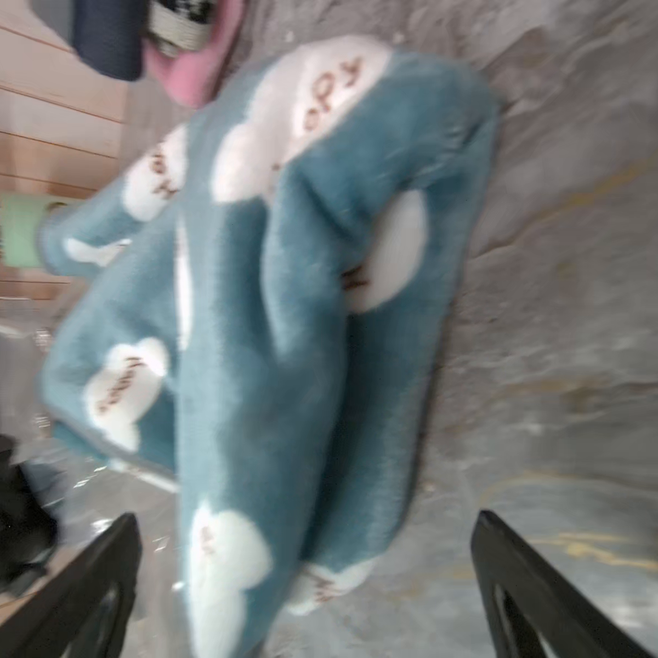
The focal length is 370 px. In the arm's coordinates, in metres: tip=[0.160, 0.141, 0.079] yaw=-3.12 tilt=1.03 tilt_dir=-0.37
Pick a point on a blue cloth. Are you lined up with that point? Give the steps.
Blue cloth: pixel (266, 252)
Where the gripper would land if lowered straight down: (473, 461)
Error right in the image ≈ -0.028 m
Error up in the image ≈ 0.069 m
Image right, in the arm's axes = (cos(yaw), sin(yaw)) = (cos(-3.12), sin(-3.12)) = (-1.000, -0.022)
Image up, in the arm's axes = (-sin(yaw), cos(yaw)) = (0.022, -1.000)
Move = error right · image right + error up · image up = -0.028 · (-1.000, -0.022) + 0.069 · (0.022, -1.000) = (0.030, -0.068) m
Target = tip + move = (0.160, 0.141) + (0.030, -0.068) = (0.190, 0.073) m
Length of the move = √(0.030² + (-0.068)²) = 0.074 m
Lined up (within 0.02 m)? 0.074 ≥ 0.02, so no
